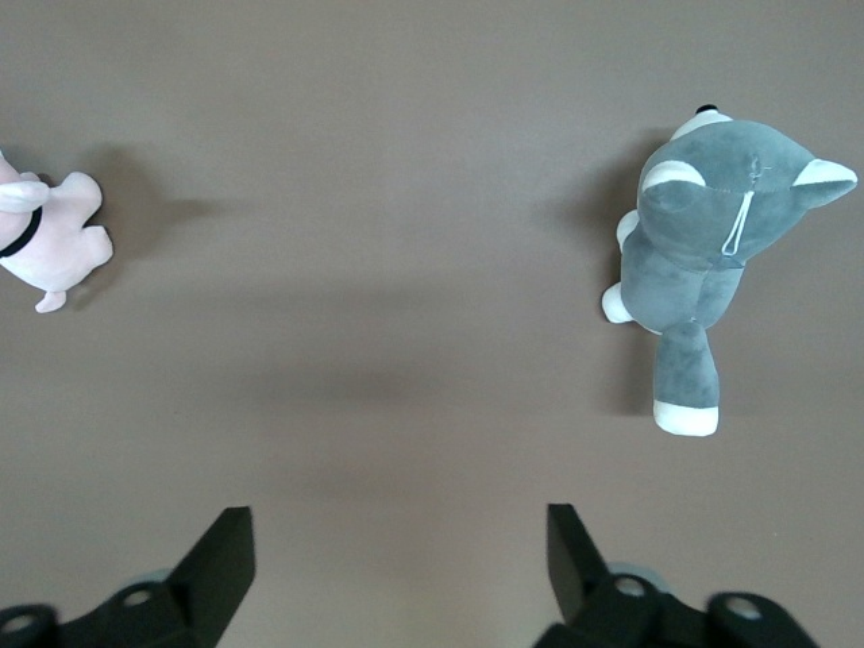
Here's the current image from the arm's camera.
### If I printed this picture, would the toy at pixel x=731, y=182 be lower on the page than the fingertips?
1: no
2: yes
1

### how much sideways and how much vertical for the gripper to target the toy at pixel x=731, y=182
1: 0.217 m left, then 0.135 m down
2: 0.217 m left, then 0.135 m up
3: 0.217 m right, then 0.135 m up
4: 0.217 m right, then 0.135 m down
3

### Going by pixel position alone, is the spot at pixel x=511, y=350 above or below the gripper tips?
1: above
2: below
1

